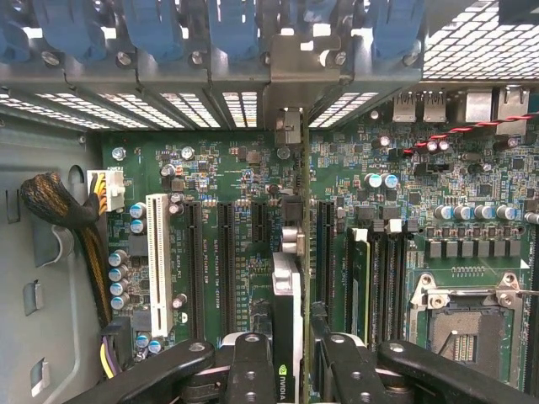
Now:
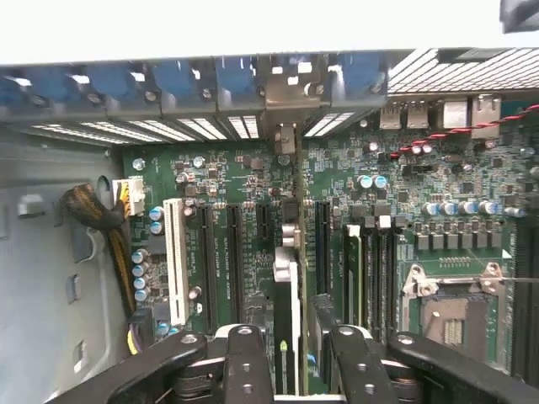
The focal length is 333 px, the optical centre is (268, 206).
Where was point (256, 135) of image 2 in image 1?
[254, 124]
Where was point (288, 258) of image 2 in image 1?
[289, 267]
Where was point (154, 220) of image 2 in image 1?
[135, 218]
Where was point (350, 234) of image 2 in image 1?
[357, 238]
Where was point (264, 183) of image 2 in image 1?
[260, 179]
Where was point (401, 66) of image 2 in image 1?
[433, 39]
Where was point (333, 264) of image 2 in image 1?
[335, 271]
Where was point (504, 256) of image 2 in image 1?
[521, 266]
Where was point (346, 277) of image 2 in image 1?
[350, 286]
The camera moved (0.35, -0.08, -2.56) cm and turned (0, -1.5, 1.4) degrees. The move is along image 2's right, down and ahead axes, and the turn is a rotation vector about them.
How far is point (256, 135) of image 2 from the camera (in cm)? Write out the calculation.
In image 1: (254, 124)
Lens distortion: small
Corrected for the turn = (254, 124) rotated by (0, 1.5, -1.4) degrees = (261, 124)
Disparity in y = 124 - 135 = -11 px
Pixels from centre = 124 - 206 = -82 px
Depth = (focal length * move down - pixels from centre * move ahead) / disparity = (333 * (-0.08) - (-82) * (-2.56)) / (-11) = (-26.64 - 209.92) / (-11) = -236.56 / (-11) = 21.5 cm
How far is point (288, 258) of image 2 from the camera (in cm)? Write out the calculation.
In image 1: (289, 267)
Lens distortion: small
Corrected for the turn = (289, 267) rotated by (0, 1.5, -1.4) degrees = (299, 266)
Disparity in x = 299 - 288 = 11 px
Pixels from centre = 299 - 268 = 31 px
Depth = (focal length * move right - pixels from centre * move ahead) / disparity = (333 * 0.35 - 31 * (-2.56)) / 11 = (116.55 - (-79.36)) / 11 = 195.91 / 11 = 17.8 cm
